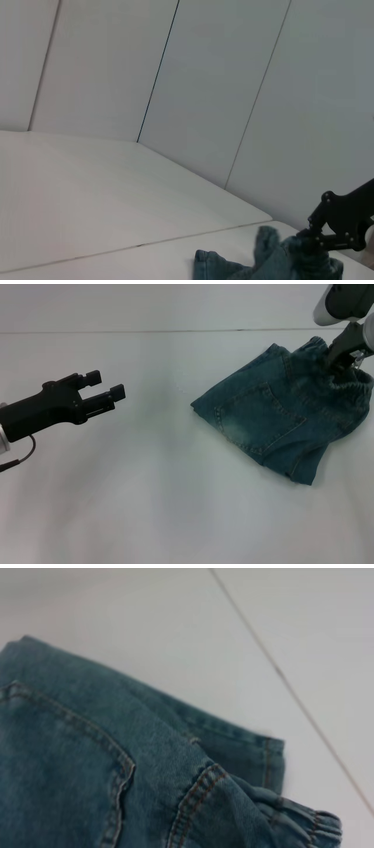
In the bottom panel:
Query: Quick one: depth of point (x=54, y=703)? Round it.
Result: 23cm.
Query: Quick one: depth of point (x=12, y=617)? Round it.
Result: 28cm.
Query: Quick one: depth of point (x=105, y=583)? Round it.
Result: 33cm.
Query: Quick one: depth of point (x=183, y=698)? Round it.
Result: 32cm.
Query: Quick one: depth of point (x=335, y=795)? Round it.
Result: 34cm.
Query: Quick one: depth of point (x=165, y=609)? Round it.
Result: 35cm.
